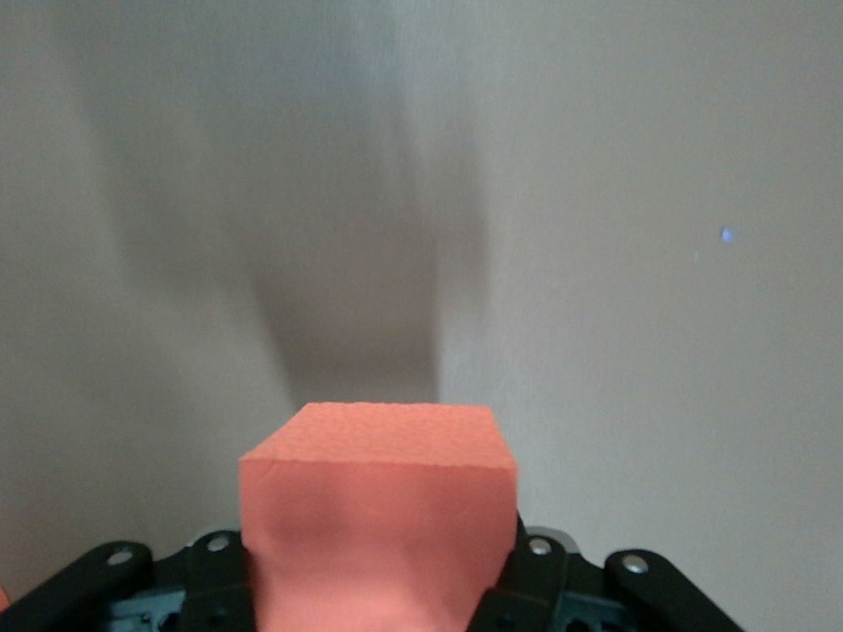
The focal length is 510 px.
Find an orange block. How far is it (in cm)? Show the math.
Pixel: (378, 512)
Edges: (241, 517), (515, 517)
Apparent span = 515 - 241 = 274 px
Real span ≈ 5.7 cm
Depth = focal length × real span / apparent span = 510 × 5.7 / 274 = 10.6 cm
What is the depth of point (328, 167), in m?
0.200
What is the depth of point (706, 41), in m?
0.198
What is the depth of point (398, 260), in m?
0.210
